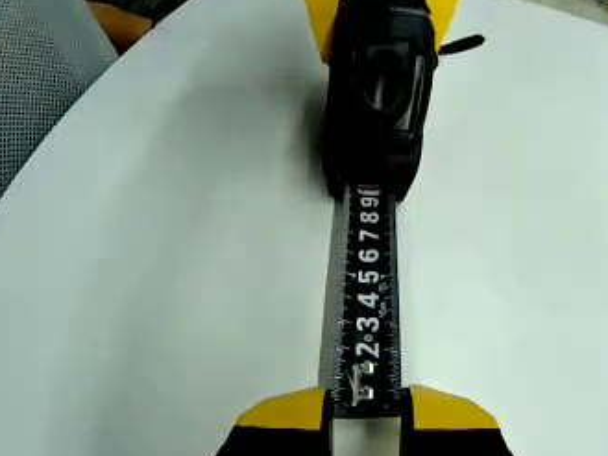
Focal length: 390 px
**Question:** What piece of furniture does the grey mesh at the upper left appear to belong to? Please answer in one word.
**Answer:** Chair

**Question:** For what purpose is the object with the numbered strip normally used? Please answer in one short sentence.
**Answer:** It is normally used for measuring lengths.

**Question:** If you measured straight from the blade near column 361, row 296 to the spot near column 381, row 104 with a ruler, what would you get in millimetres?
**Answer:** 76

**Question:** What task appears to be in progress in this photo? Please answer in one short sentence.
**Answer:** The gripper appears to be pulling the tape out of a tape measure.

